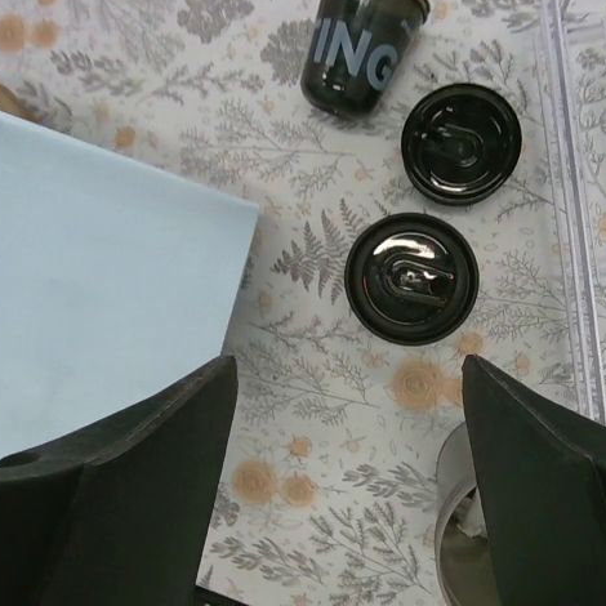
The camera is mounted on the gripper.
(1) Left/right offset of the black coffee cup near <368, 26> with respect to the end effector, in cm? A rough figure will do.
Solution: right 1
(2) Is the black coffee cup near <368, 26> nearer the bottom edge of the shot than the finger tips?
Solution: no
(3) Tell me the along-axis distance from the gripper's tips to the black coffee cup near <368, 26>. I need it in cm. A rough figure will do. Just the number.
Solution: 31
